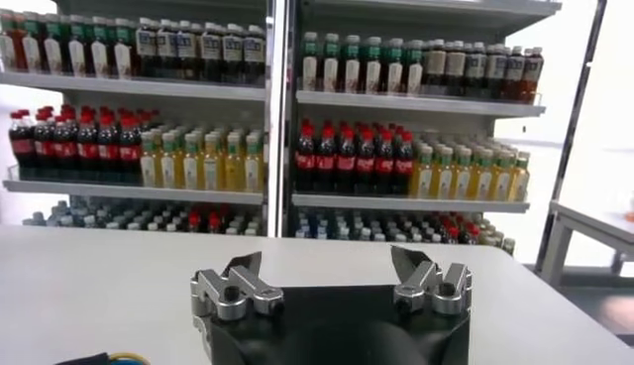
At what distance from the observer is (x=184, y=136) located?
1.163 metres

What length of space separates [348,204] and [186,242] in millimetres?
683

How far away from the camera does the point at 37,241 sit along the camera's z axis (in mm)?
570

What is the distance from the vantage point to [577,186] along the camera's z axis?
6.418ft

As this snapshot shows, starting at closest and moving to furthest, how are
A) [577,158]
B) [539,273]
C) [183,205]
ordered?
[539,273] → [183,205] → [577,158]

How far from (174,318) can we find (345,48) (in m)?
1.014

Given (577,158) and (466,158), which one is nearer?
(466,158)

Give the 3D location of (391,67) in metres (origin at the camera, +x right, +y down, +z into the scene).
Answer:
(0.248, -0.412, 1.143)

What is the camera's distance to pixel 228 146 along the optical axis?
3.861ft

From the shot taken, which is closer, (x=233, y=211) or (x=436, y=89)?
(x=436, y=89)

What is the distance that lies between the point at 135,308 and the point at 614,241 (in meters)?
1.100

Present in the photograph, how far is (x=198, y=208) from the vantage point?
1.372 m

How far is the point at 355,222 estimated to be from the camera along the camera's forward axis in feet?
4.392

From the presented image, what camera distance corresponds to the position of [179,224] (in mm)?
1263

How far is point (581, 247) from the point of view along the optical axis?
2.093 metres

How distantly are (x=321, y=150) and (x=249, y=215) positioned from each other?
45.1 centimetres

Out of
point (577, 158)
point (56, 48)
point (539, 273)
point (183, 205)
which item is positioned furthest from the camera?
point (577, 158)

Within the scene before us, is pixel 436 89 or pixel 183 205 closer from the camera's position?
pixel 436 89

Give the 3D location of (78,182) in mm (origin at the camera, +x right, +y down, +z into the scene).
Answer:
(-867, -16, 1167)

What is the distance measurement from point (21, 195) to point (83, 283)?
1.918m

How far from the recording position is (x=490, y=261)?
61.1 centimetres

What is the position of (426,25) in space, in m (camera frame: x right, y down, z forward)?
(0.449, -0.682, 1.385)
